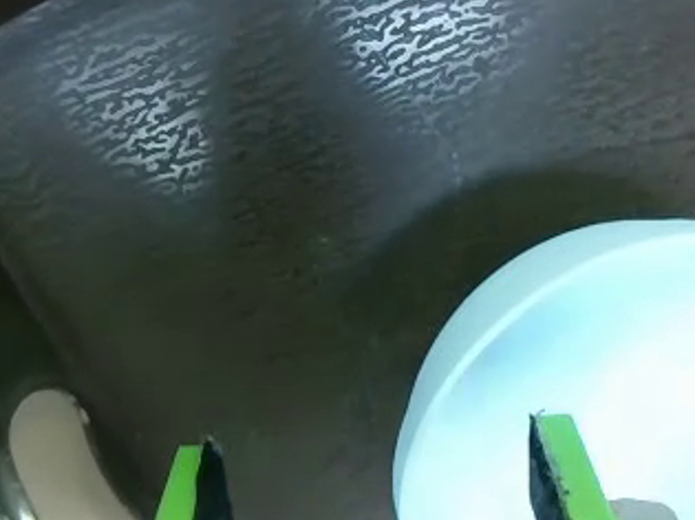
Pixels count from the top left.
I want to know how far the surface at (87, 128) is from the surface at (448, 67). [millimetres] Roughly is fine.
88 millimetres
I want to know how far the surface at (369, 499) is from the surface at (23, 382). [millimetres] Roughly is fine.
105 millimetres
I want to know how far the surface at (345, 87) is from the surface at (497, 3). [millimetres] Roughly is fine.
42 millimetres
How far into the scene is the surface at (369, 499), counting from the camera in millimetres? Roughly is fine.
231 millimetres
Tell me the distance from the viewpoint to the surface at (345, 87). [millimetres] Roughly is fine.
186 millimetres
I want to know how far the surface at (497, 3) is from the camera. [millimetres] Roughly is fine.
183 millimetres
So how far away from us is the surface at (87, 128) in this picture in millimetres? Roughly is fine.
181 millimetres
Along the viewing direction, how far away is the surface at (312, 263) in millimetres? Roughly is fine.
201 millimetres
